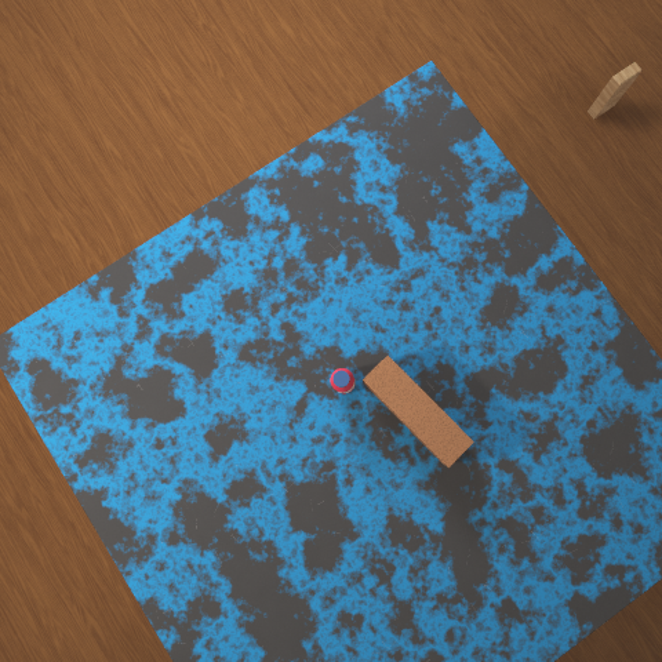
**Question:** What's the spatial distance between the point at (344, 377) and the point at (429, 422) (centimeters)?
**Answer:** 17.8

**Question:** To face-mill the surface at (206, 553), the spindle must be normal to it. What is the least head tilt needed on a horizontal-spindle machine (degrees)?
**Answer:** 90

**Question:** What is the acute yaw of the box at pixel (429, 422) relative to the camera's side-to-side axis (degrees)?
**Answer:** 46

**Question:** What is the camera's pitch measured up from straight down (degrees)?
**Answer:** 9

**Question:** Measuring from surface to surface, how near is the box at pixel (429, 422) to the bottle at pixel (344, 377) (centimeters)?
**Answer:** 1.6

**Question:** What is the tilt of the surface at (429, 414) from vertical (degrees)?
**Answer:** 90

